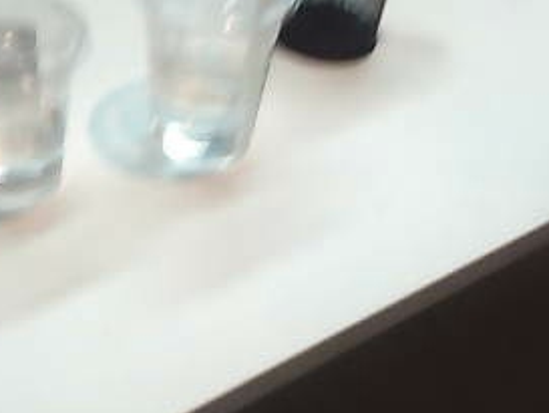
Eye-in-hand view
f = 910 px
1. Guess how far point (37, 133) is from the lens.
Roughly 495 mm
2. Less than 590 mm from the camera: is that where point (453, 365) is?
Nope
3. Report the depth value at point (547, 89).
Roughly 682 mm
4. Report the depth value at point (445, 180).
Roughly 598 mm
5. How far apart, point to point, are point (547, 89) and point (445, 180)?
Roughly 139 mm
